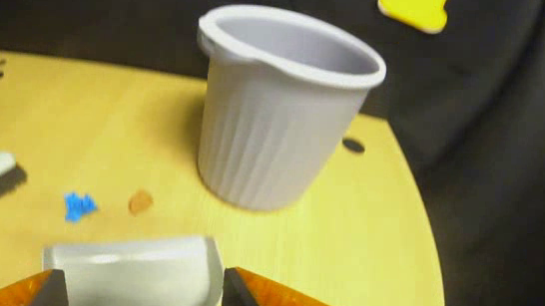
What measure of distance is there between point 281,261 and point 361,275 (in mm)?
123

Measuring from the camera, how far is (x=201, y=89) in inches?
26.33

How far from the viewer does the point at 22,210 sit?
31.7 centimetres

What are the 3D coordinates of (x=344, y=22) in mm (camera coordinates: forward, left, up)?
(579, -165, 278)

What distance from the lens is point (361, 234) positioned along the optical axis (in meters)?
0.465

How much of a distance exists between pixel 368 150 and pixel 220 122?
379 millimetres

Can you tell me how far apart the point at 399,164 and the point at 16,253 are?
676 mm

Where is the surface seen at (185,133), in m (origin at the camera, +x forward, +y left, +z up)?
(0.539, 0.151, 0.039)

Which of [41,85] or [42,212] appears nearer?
[42,212]

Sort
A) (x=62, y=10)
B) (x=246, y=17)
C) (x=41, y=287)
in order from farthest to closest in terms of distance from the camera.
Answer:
(x=62, y=10)
(x=246, y=17)
(x=41, y=287)

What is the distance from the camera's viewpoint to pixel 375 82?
1.019ft

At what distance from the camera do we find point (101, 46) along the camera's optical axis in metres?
0.599

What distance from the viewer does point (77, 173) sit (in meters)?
0.399

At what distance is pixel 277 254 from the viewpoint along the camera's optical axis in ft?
1.325

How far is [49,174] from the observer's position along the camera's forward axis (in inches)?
14.90

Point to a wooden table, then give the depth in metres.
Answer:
[105,110], 0.531 metres

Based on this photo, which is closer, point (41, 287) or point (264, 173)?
point (41, 287)

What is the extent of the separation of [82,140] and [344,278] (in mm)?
472
